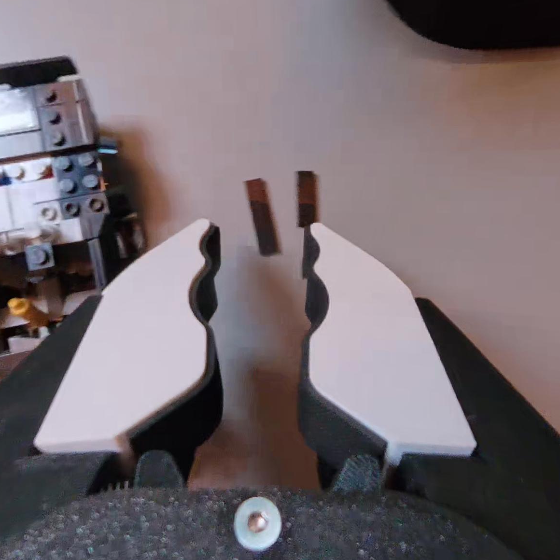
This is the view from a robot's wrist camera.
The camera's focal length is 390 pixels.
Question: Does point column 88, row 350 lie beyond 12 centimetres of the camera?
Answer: Nope

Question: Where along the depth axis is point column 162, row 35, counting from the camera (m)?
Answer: 0.160 metres

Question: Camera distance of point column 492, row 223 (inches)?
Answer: 7.2 inches

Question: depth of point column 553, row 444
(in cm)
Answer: 6.7 centimetres

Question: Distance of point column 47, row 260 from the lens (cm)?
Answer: 11.9 centimetres

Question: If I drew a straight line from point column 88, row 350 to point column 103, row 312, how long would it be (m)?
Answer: 0.011 metres

